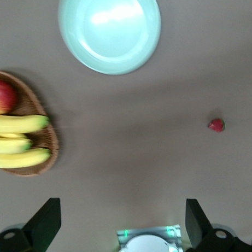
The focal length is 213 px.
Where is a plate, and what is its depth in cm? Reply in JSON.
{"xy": [109, 29], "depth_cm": 44.2}
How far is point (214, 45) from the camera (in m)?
0.45
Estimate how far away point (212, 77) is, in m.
0.47
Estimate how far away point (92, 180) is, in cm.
58.3
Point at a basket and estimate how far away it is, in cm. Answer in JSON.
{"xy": [44, 131], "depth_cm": 51.8}
